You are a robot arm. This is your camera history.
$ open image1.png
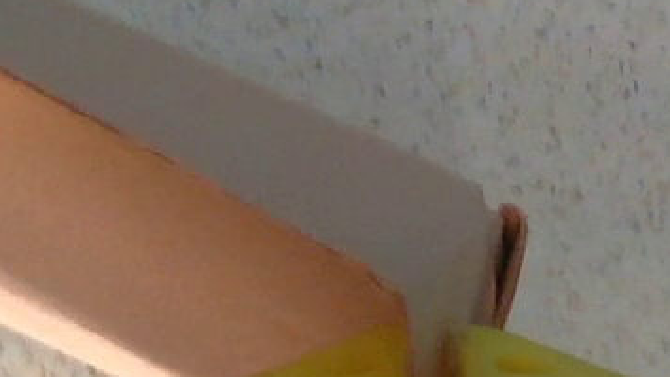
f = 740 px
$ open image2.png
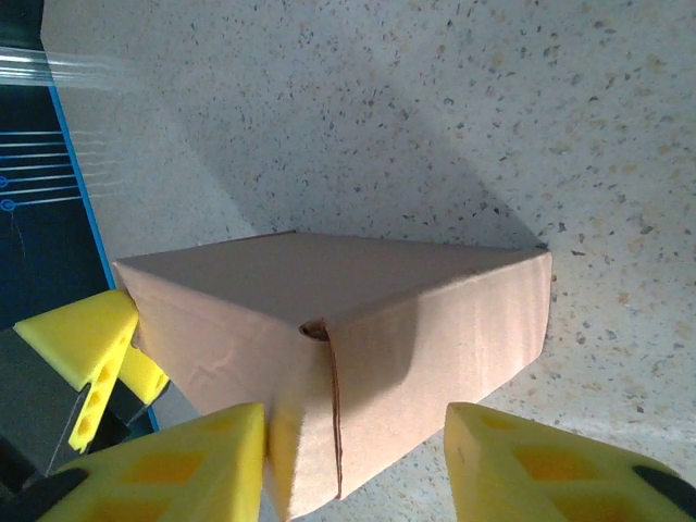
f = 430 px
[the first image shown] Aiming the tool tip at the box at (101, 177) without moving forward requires 0.045 meters to the left and 0.018 meters up.
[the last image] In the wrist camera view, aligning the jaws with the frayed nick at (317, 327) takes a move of 0.008 meters to the left and 0.024 meters up.
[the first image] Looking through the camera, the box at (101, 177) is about 0.098 meters away.
